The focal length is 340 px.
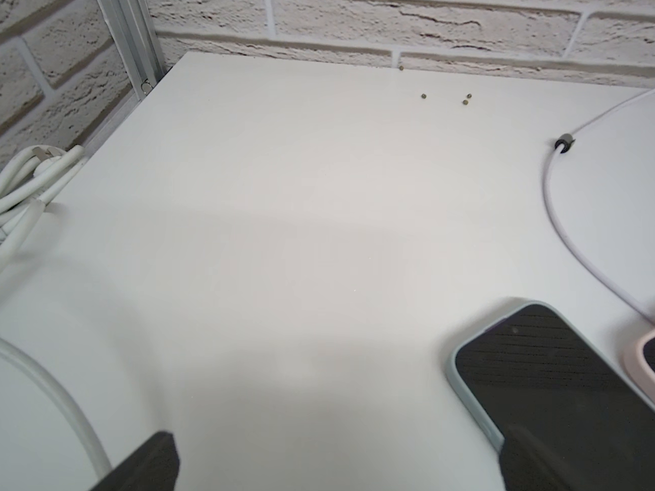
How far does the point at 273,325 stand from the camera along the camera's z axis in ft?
0.64

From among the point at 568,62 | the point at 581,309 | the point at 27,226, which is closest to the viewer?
the point at 581,309

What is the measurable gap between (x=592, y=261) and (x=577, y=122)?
0.577 ft

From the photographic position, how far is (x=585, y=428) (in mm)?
151

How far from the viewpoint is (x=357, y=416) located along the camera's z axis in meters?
0.16

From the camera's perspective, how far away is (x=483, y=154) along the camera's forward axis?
294mm

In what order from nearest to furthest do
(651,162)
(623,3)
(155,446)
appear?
(155,446) < (651,162) < (623,3)

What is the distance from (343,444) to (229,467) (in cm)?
5.1

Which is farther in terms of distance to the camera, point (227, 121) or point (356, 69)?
point (356, 69)

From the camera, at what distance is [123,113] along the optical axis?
16.43 inches

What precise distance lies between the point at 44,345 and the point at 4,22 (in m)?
0.25

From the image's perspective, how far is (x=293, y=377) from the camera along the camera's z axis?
17.6 cm

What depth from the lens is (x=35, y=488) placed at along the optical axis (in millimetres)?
149

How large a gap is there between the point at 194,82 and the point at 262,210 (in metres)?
0.21

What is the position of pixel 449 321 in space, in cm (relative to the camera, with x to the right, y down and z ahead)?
(7.1, 4.2, 19.4)

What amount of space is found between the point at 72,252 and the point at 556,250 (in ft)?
1.06

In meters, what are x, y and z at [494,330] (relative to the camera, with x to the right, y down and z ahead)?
(0.091, 0.044, 0.181)

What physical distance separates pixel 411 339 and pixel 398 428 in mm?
44

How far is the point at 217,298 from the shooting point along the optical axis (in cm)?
20.6

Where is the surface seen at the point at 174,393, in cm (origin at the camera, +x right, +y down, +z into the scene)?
(-7.5, 6.9, 17.2)

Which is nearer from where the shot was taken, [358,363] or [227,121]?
[358,363]

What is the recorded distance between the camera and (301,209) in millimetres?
252

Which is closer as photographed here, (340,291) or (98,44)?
(340,291)
